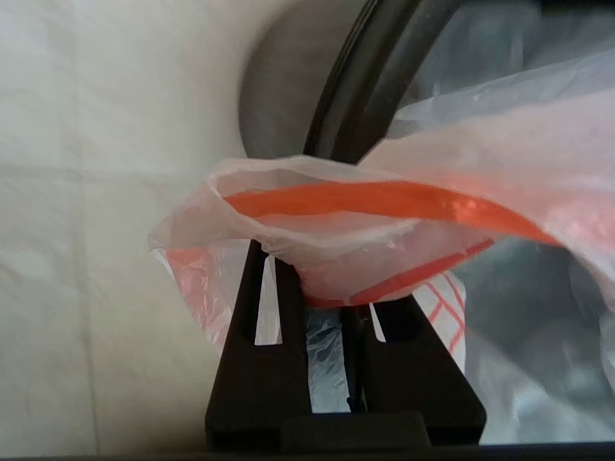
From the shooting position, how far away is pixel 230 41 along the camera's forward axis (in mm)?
326

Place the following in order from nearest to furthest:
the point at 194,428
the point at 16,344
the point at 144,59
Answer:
the point at 144,59
the point at 16,344
the point at 194,428

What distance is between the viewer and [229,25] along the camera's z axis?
0.320 meters

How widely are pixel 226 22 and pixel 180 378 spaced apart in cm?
37.1

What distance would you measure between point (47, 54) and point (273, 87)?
173mm

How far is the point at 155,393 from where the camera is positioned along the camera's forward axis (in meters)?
0.465

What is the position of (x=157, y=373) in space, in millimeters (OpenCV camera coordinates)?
(-168, 161, 454)

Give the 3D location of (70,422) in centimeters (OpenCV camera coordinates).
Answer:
(-27.0, 22.0, 45.1)

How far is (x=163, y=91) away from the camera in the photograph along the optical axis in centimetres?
32.8

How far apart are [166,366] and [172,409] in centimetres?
6.8

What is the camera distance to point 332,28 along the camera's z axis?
1.128ft

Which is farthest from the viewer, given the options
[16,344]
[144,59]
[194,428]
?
[194,428]

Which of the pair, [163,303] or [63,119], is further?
[163,303]

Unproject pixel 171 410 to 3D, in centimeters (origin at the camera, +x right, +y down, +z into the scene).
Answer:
(-16.3, 21.6, 48.3)

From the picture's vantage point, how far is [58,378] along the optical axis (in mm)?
422

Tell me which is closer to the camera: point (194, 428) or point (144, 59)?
point (144, 59)

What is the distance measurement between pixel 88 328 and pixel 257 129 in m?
0.262

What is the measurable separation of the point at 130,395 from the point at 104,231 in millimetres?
209

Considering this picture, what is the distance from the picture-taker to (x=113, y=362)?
17.02 inches

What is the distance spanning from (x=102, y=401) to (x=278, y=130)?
358 millimetres

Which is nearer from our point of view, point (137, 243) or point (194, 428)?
point (137, 243)

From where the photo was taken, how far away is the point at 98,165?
1.113 feet

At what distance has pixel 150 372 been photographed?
45.1 centimetres
